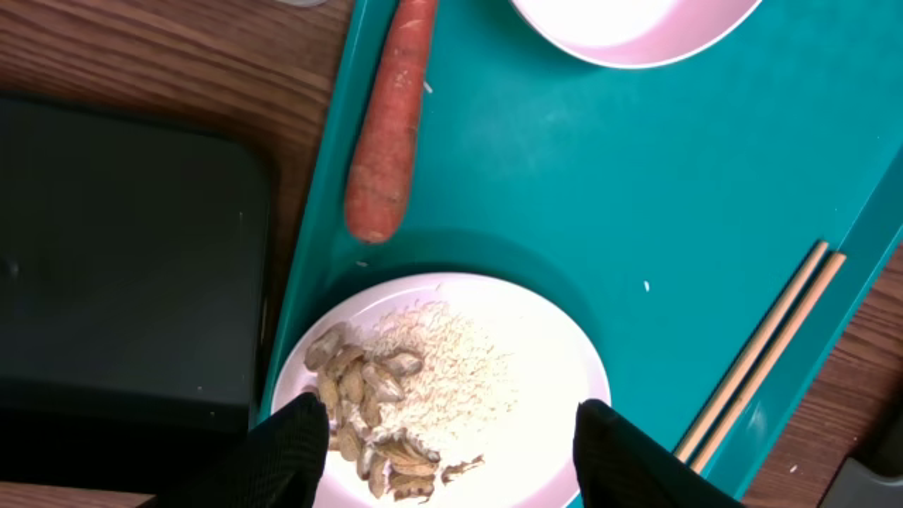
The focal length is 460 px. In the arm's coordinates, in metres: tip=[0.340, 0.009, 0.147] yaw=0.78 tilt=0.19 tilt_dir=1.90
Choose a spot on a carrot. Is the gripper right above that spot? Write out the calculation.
Carrot: at (377, 195)
Spot straight below the gripper: (427, 238)
Error right in the image ≈ -0.023 m
Error up in the image ≈ 0.027 m
Image right, in the arm's axes = (cos(yaw), sin(yaw)) = (cos(0.78), sin(0.78)) = (0.711, 0.703)
Image up, in the arm's axes = (-sin(yaw), cos(yaw)) = (-0.703, 0.711)
Move = error right × image right + error up × image up = -0.023 × (0.711, 0.703) + 0.027 × (-0.703, 0.711) = (-0.035, 0.003) m
Target = tip + move = (0.340, 0.009) + (-0.035, 0.003) = (0.305, 0.012) m
Length of the move = √((-0.035)² + 0.003²) = 0.035 m
Lined up (within 0.02 m)? 0.035 ≥ 0.02, so no
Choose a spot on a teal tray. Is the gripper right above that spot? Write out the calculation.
Teal tray: at (610, 181)
Spot straight below the gripper: (427, 238)
Error right in the image ≈ 0.094 m
Error up in the image ≈ 0.029 m
Image right, in the arm's axes = (cos(yaw), sin(yaw)) = (cos(0.78), sin(0.78)) = (0.711, 0.703)
Image up, in the arm's axes = (-sin(yaw), cos(yaw)) = (-0.703, 0.711)
Move = error right × image right + error up × image up = 0.094 × (0.711, 0.703) + 0.029 × (-0.703, 0.711) = (0.046, 0.087) m
Target = tip + move = (0.340, 0.009) + (0.046, 0.087) = (0.386, 0.096) m
Length of the move = √(0.046² + 0.087²) = 0.098 m
Lined up (within 0.02 m)? 0.098 ≥ 0.02, so no
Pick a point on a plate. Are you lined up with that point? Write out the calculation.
Plate: at (525, 479)
Spot straight below the gripper: (427, 238)
Error right in the image ≈ 0.059 m
Error up in the image ≈ -0.154 m
Image right, in the arm's axes = (cos(yaw), sin(yaw)) = (cos(0.78), sin(0.78)) = (0.711, 0.703)
Image up, in the arm's axes = (-sin(yaw), cos(yaw)) = (-0.703, 0.711)
Move = error right × image right + error up × image up = 0.059 × (0.711, 0.703) + (-0.154) × (-0.703, 0.711) = (0.150, -0.068) m
Target = tip + move = (0.340, 0.009) + (0.150, -0.068) = (0.490, -0.059) m
Length of the move = √(0.150² + (-0.068)²) = 0.165 m
Lined up (within 0.02 m)? 0.165 ≥ 0.02, so no
